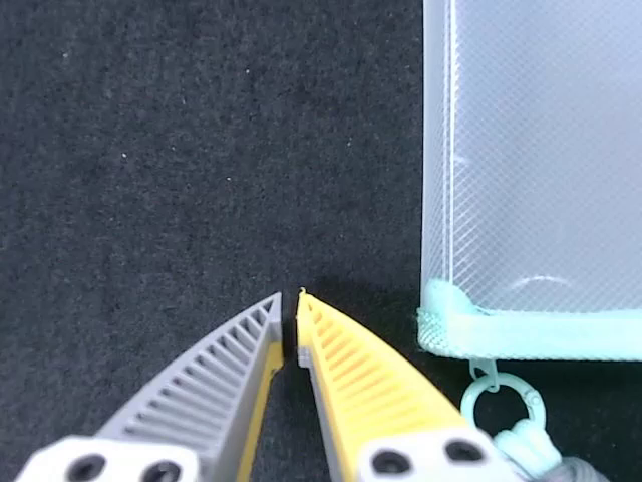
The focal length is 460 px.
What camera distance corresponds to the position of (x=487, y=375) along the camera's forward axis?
131mm

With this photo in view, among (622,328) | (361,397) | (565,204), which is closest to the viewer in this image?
(361,397)

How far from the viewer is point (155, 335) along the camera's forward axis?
0.459ft

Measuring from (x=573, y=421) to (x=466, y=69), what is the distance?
10.7cm

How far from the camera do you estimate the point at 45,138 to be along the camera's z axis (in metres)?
0.148

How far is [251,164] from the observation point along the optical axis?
0.468 feet

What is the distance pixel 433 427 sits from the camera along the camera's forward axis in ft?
0.263

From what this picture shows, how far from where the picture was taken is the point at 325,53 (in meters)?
0.144

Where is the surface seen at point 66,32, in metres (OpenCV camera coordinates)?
(-0.080, -0.066, 0.150)

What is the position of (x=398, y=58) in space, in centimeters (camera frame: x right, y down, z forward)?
(2.8, -5.5, 14.2)

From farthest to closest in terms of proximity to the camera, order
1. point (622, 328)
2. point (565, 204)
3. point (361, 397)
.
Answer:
point (565, 204), point (622, 328), point (361, 397)

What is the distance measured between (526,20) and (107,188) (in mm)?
139

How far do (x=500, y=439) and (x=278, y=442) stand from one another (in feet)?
0.205

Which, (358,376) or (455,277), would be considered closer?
(358,376)

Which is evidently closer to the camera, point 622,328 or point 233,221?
point 622,328

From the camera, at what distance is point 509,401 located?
0.132m

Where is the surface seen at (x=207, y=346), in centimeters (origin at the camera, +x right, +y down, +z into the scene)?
(-2.3, 2.5, 10.3)

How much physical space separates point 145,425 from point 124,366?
0.213ft

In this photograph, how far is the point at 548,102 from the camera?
0.452 feet

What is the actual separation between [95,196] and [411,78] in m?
0.105

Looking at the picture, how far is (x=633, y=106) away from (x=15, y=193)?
192 mm

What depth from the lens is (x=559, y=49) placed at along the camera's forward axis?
0.138m

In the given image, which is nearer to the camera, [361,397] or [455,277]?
[361,397]
